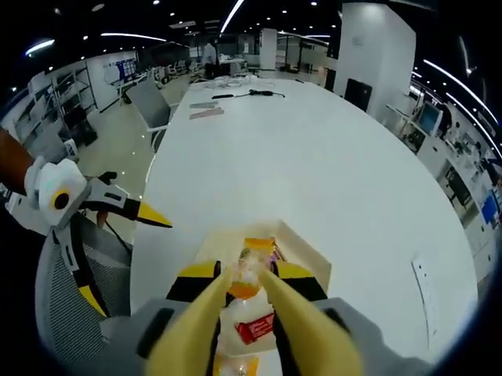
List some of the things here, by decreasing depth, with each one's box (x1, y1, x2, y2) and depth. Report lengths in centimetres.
- gray mesh chair: [127, 78, 172, 152]; 96.9 cm
- red candy packet: [235, 313, 274, 345]; 16.1 cm

